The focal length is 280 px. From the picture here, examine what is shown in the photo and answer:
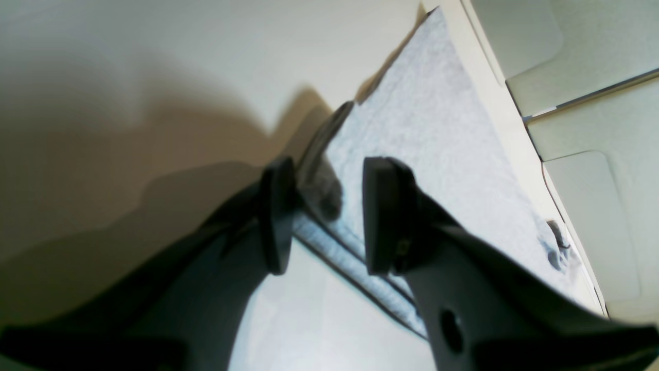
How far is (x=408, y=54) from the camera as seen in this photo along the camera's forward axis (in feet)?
0.840

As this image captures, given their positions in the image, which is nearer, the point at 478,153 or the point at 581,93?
the point at 478,153

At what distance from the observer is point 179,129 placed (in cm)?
10.4

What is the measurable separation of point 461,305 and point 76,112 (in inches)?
4.81

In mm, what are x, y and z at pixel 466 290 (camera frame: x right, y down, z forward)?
(31, 24, 65)

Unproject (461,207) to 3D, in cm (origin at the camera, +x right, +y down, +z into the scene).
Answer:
(11.7, 1.8, 26.0)

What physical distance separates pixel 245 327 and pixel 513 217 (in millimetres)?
371

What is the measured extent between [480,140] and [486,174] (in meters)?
0.044

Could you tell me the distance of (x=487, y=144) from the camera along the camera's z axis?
35.5cm

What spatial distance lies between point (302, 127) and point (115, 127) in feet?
0.264

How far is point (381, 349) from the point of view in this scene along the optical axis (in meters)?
0.149

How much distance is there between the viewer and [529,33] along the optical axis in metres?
0.517

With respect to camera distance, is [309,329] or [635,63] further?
[635,63]

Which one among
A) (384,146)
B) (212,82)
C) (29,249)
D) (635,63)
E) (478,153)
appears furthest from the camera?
(635,63)

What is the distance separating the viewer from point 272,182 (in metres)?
0.088

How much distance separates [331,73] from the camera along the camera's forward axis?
0.583ft

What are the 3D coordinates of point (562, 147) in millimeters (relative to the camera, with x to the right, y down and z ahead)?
(502, -90, 610)

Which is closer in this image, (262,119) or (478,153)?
(262,119)

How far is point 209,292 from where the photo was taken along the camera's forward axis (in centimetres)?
6.7

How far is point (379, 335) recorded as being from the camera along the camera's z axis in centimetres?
15.1

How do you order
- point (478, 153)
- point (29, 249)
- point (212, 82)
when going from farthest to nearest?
point (478, 153), point (212, 82), point (29, 249)

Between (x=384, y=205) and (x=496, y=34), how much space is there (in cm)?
61.1

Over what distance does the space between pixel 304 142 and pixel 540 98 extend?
0.642 metres
